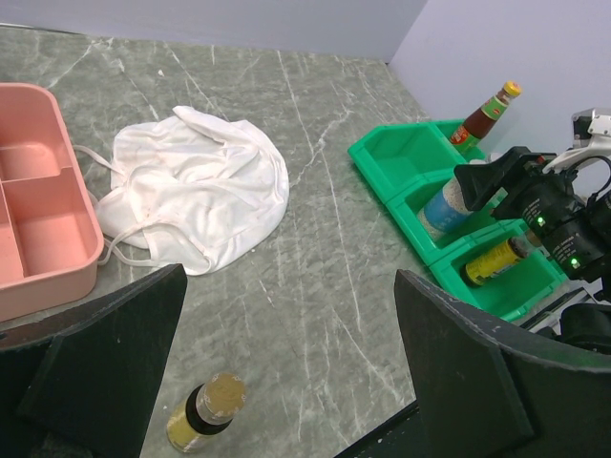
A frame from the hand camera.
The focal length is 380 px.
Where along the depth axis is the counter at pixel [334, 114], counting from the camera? around 74.4 cm
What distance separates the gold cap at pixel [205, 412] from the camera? around 23.6 cm
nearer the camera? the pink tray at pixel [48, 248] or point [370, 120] the pink tray at pixel [48, 248]
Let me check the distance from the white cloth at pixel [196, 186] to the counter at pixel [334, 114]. around 38.0 cm
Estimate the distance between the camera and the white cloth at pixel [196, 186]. around 47.0 cm
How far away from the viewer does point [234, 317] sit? around 43.0 cm
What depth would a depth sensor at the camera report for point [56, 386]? around 7.3 cm
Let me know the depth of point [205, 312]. around 42.0 cm
